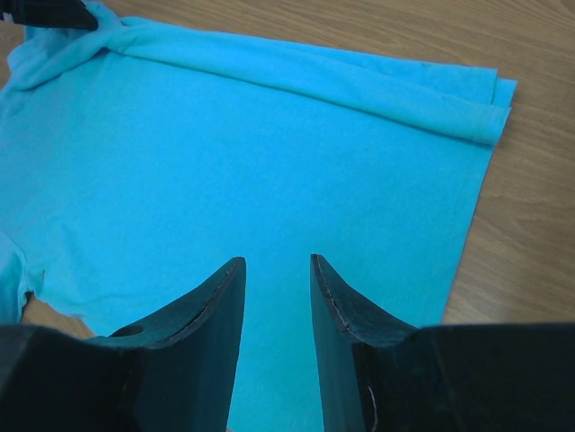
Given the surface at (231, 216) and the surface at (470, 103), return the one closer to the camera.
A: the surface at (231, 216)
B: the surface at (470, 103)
B
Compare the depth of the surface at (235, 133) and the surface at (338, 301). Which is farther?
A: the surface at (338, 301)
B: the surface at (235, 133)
B
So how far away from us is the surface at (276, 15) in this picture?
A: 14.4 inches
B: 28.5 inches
A
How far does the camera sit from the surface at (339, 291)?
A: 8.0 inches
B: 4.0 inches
B
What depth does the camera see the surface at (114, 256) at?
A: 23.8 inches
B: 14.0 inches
B
